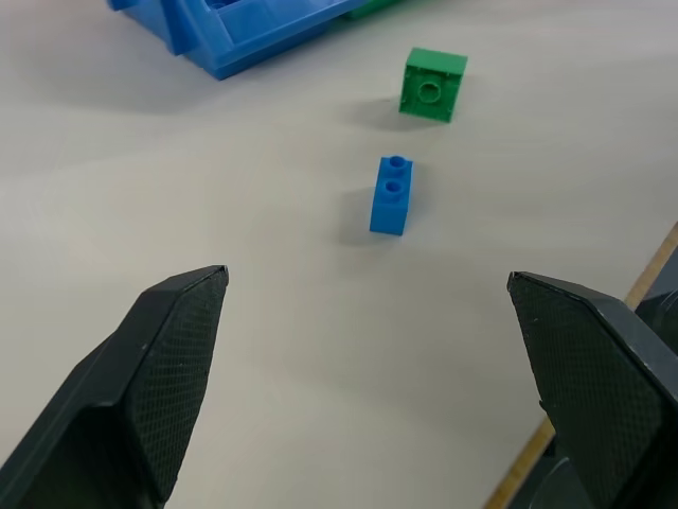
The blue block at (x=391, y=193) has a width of 0.6 in.
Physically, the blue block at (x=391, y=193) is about 1.5 in in length.
